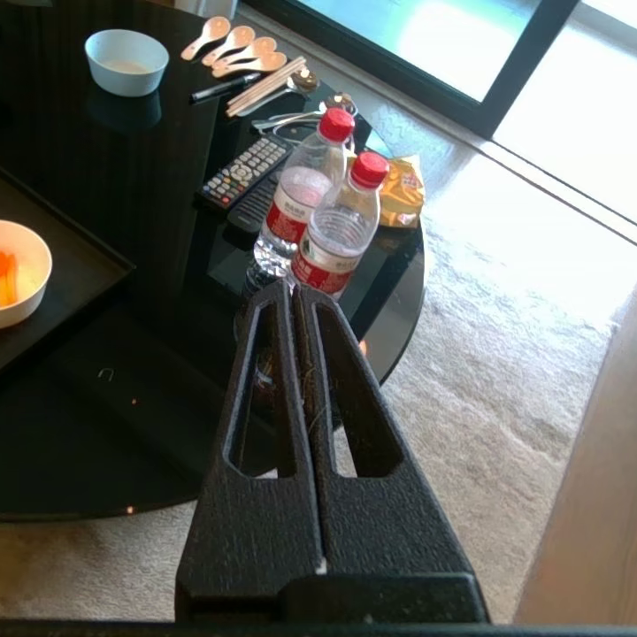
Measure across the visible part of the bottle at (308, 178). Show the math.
Physical span ≈ 19.8 cm
Edges: (258, 264), (348, 113)
Span in pixels = √((348 - 258)² + (264 - 113)²) = 176 px
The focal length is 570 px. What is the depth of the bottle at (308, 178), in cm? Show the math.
Depth = focal length × physical span / span in pixels = 570 × 19.8 / 176 = 64.1 cm
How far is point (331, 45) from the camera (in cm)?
200.3
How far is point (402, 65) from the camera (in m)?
1.898
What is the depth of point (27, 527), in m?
0.870
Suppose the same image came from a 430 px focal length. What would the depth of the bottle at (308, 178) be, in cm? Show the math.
Depth = focal length × physical span / span in pixels = 430 × 19.8 / 176 = 48.4 cm
